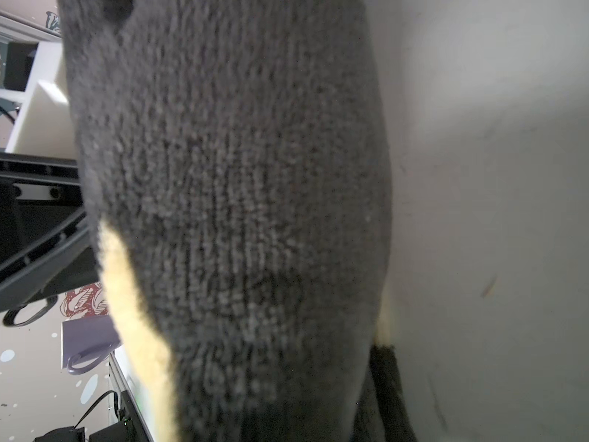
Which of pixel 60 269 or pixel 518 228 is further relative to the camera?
pixel 60 269

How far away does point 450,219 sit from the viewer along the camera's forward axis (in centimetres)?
8.0

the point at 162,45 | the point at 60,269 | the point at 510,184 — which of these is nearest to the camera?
the point at 162,45

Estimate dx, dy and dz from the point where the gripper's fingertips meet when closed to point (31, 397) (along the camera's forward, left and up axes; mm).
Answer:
(447, 633, -352)

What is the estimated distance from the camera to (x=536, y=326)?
7.0 centimetres

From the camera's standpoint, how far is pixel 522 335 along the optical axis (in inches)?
2.83

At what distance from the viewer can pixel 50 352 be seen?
0.566 m

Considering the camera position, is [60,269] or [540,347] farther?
[60,269]

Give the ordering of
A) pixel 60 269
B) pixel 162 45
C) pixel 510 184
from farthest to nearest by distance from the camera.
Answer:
1. pixel 60 269
2. pixel 510 184
3. pixel 162 45

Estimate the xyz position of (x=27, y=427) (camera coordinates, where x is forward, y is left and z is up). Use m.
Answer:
(0.536, 0.645, -0.463)

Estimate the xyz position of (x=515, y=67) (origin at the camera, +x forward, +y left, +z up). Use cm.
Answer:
(6.6, -5.3, 3.5)

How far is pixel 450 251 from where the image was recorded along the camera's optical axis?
3.19 inches

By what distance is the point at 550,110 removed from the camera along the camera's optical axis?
0.063 m

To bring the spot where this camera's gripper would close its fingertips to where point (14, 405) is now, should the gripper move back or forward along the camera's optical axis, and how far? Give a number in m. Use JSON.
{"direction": "forward", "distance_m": 0.428}

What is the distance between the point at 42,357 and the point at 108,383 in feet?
0.554

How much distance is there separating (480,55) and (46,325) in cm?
87.6

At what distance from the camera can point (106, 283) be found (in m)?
0.056

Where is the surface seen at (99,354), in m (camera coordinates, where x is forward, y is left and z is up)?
(0.465, 0.396, -0.253)

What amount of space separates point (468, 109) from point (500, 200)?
0.024m

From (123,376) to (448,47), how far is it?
0.704 m

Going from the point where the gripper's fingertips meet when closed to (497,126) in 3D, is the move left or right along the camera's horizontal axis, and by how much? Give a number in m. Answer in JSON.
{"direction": "right", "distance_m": 0.061}

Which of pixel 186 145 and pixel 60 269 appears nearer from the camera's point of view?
pixel 186 145

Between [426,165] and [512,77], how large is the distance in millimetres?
26

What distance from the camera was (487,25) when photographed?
0.069 m

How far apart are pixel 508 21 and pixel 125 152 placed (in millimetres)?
95

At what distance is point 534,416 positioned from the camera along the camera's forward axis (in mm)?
72

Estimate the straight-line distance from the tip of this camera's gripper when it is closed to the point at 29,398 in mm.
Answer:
851
